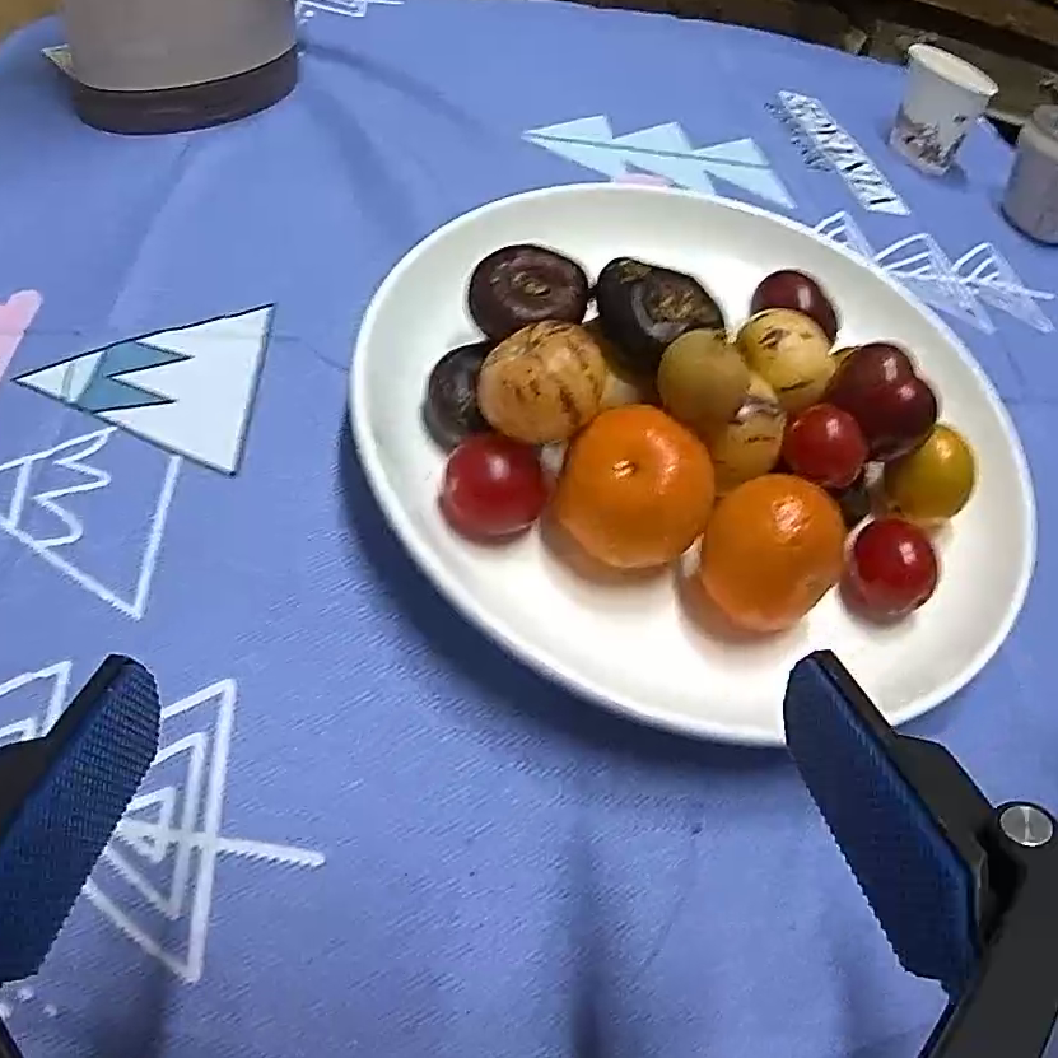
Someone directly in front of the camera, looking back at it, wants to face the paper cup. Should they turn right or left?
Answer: left
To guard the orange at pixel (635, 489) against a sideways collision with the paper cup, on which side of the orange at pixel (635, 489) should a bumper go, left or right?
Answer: right
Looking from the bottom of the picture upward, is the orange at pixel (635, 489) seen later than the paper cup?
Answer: no
